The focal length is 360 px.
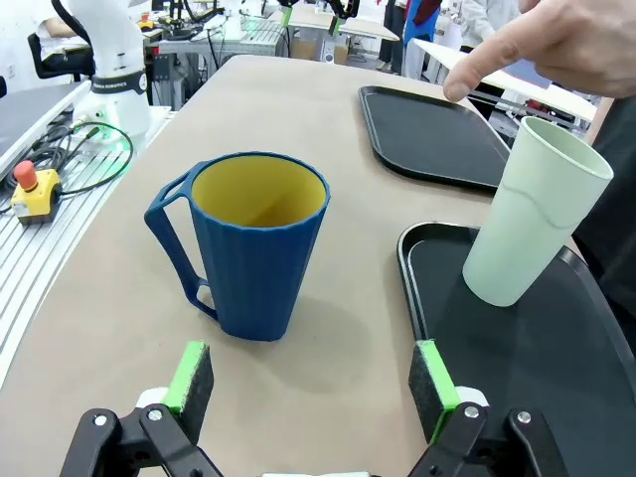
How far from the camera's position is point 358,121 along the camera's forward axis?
56.6 centimetres

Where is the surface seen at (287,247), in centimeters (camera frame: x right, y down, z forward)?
(-1.6, 0.0, 18.3)

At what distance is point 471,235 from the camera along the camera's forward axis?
1.217 feet

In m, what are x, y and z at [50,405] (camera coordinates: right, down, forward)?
(-0.189, 0.111, 0.183)

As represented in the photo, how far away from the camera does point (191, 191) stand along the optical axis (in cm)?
18.4

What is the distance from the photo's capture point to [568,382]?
255mm

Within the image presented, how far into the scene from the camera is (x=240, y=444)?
19.9 centimetres

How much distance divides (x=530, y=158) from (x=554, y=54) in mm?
82

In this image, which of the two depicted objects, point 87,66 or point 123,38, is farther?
point 87,66

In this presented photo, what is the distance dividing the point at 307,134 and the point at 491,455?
1.596 ft

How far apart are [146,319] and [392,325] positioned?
0.196 meters

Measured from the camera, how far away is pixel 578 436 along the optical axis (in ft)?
0.703

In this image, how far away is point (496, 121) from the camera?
2.216m

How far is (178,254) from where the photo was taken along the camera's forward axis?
0.756ft

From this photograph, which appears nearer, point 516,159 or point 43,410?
point 43,410

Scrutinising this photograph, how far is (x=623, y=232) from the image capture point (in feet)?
1.247

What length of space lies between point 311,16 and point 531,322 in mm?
1823

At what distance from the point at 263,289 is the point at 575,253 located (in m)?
0.394

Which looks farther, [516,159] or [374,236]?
[374,236]

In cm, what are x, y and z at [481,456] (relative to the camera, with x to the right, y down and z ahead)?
(4.7, 6.0, 8.4)

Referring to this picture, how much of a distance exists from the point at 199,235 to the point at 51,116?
0.819 meters

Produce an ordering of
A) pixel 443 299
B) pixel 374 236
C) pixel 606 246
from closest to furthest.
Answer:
pixel 443 299 < pixel 374 236 < pixel 606 246

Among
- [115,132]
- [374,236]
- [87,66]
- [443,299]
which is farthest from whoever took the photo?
[87,66]
